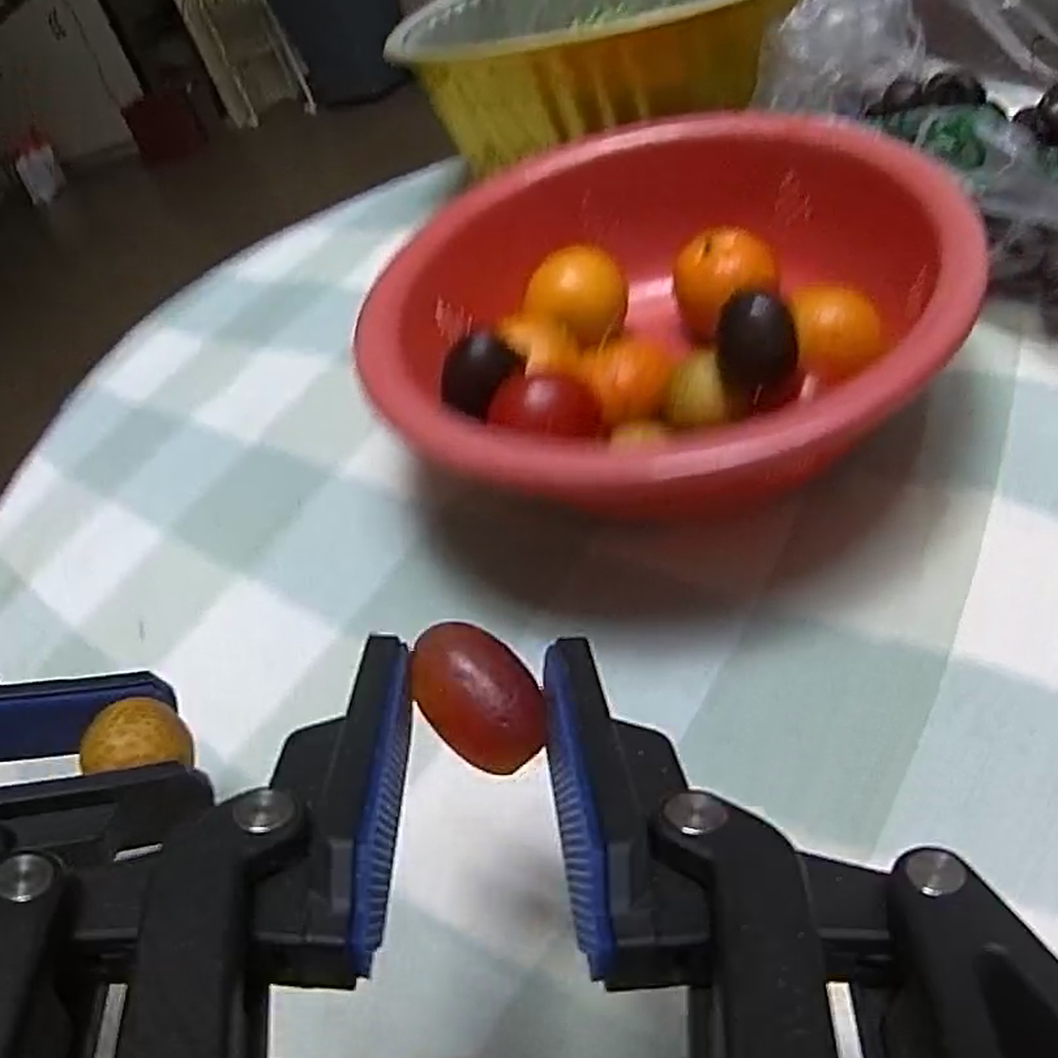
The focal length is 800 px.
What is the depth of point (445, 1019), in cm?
14.4
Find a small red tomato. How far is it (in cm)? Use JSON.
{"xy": [474, 686], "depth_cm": 11.6}
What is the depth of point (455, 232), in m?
0.29
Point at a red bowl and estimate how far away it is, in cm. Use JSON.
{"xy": [859, 210], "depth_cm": 24.6}
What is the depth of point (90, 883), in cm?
6.8
